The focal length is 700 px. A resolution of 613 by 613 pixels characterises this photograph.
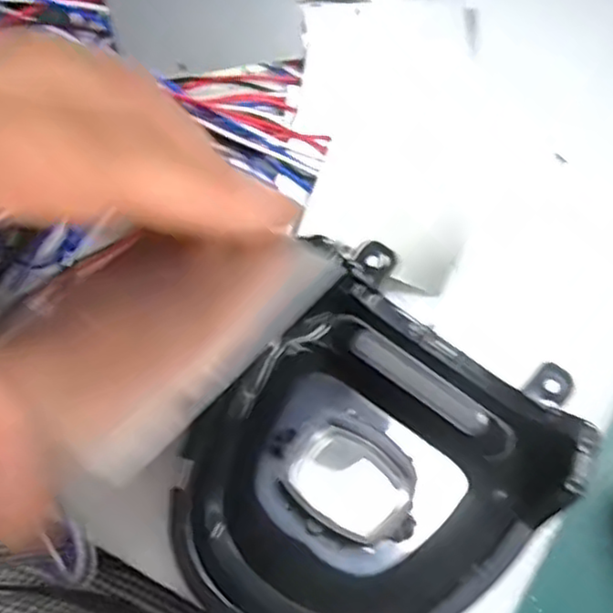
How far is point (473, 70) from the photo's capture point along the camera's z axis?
11.81 inches

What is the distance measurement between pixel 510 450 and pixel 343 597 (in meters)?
0.084

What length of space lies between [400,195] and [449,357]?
0.242ft

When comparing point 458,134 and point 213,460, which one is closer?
point 213,460

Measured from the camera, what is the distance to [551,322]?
0.962 feet

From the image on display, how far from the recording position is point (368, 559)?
24.5 cm

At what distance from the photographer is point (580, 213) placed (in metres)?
0.299

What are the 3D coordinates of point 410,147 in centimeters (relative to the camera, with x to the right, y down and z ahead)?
(4.4, -6.6, 29.3)

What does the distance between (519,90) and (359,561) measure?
208 millimetres

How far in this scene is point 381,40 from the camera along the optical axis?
0.955 feet

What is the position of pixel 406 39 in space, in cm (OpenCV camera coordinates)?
(4.2, -10.9, 29.2)

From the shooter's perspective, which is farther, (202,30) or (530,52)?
(530,52)

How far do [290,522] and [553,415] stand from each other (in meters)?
0.101

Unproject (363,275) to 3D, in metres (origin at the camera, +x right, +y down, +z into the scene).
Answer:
(0.021, -0.011, 0.255)

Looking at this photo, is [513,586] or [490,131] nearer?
[513,586]

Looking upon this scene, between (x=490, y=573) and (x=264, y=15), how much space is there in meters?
0.222

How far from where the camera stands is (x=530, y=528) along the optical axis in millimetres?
236

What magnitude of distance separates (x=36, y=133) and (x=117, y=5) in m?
0.134

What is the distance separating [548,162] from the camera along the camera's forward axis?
302 mm

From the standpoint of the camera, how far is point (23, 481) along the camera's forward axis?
0.450 feet

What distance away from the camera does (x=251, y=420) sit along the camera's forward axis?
259 millimetres
